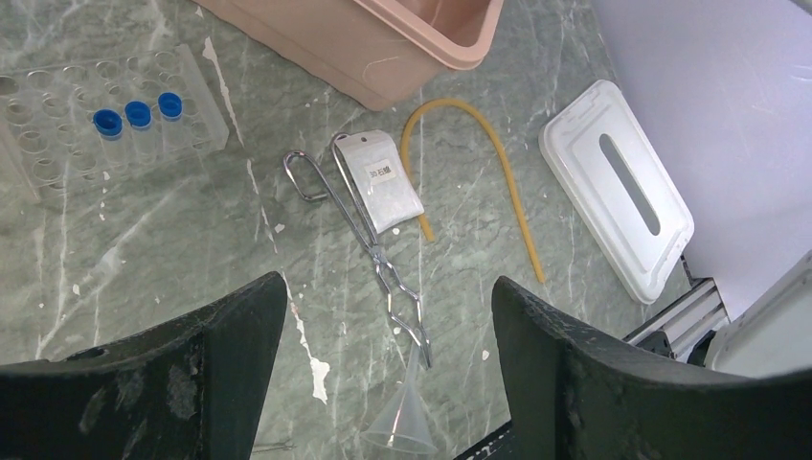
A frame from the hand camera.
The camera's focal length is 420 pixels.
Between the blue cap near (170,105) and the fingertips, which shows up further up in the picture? the blue cap near (170,105)
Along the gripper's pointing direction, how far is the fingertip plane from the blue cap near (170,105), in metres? about 0.138 metres
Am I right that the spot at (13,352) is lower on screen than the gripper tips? yes
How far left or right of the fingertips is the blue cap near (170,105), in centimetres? 14.0 centimetres to the left
